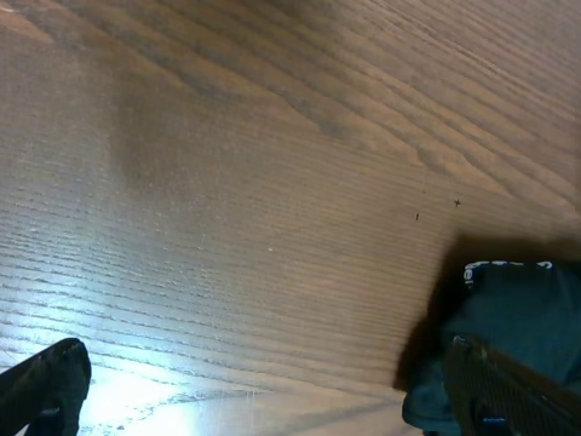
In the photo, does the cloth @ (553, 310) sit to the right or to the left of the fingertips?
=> Right
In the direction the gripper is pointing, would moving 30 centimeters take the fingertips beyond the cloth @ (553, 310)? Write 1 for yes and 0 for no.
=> 1
